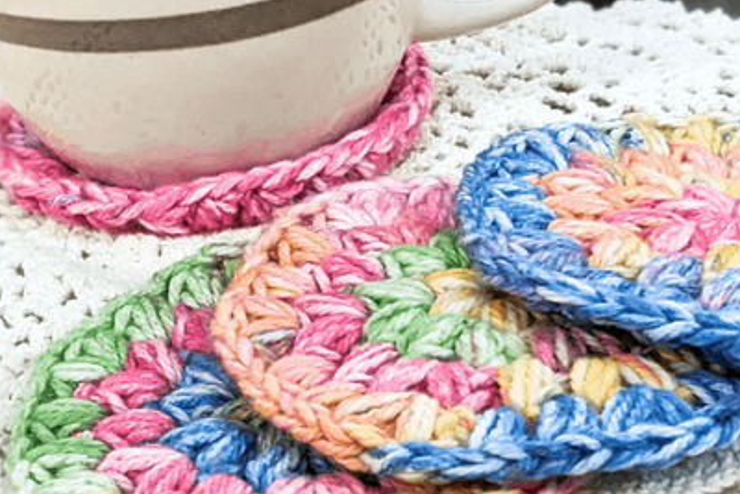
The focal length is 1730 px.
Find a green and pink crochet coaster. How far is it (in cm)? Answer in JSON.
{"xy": [208, 465], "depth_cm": 30.9}
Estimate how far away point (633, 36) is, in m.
0.427
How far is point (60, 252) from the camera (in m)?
0.380
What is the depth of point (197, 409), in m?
0.319
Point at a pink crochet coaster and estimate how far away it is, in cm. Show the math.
Pixel: (204, 193)
Edge pixels: (8, 193), (411, 145)
Apparent size = sqrt((411 - 8)^2 + (193 - 145)^2) = 406 px
True size ≈ 9.0 cm
Distance from the camera = focal length * true size / apparent size = 1730 * 9.0 / 406 = 38.3 cm
